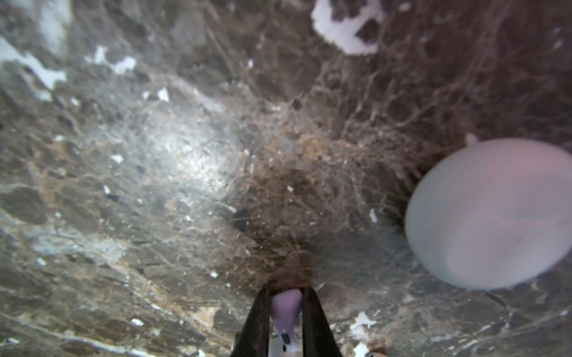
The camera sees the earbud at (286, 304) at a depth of 0.091 meters.
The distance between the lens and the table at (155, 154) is 0.071 meters.
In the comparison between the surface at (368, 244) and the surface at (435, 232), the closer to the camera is the surface at (435, 232).
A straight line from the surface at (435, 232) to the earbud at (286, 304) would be 0.065 meters long.
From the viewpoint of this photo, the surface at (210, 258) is 0.088 meters away.
